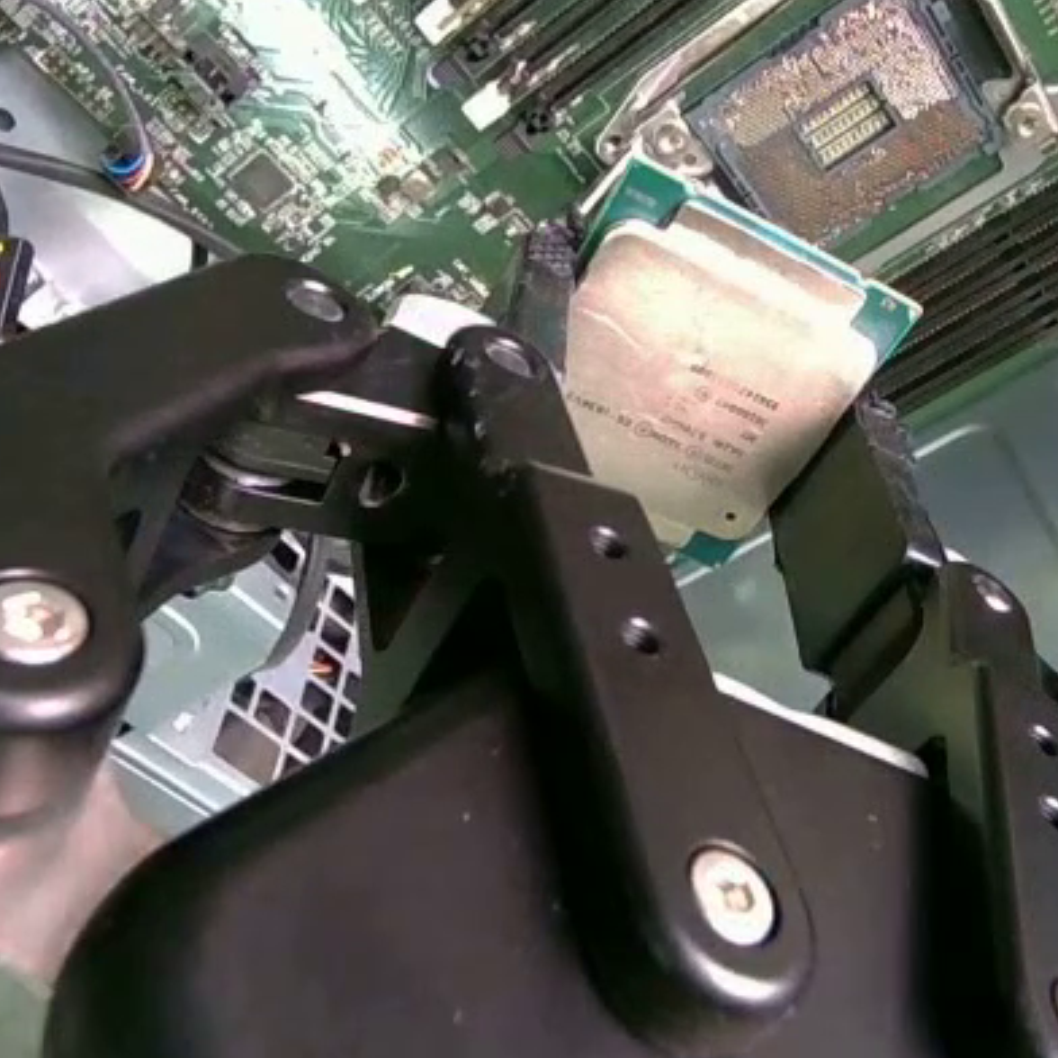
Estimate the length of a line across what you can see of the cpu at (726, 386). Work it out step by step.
Physical span ≈ 4.2 cm
Edge pixels: (570, 301), (821, 438)
Span in pixels = √((821 − 570)² + (438 − 301)²) = 286 px
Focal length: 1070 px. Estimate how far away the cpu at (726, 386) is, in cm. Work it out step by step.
Depth = focal length × physical span / span in pixels = 1070 × 4.2 / 286 = 15.7 cm
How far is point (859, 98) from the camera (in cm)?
24.9
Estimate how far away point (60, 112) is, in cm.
25.9
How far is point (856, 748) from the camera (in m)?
0.093
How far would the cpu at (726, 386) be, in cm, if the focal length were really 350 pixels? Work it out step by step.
Depth = focal length × physical span / span in pixels = 350 × 4.2 / 286 = 5.1 cm
